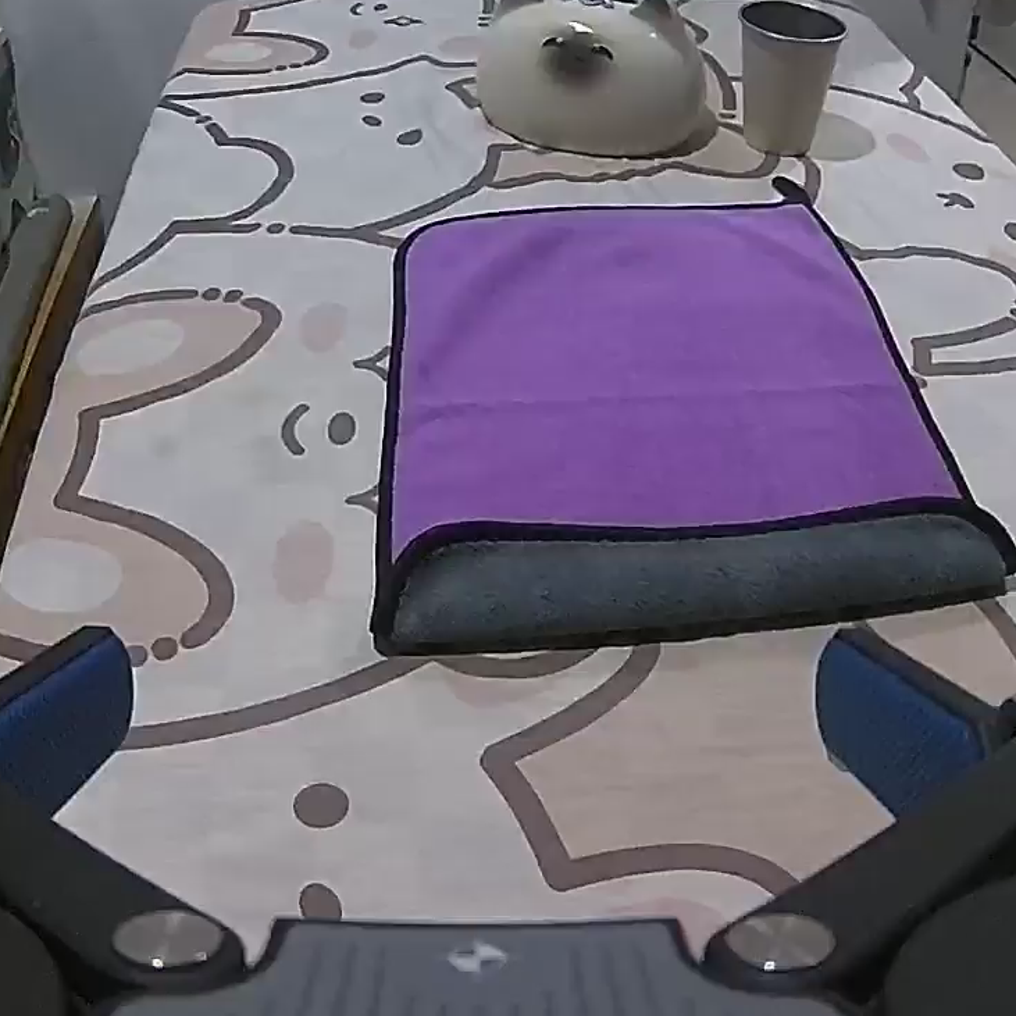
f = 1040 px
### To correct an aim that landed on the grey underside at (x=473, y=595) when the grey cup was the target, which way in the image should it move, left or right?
Right

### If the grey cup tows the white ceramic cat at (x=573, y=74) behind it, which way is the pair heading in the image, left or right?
Right

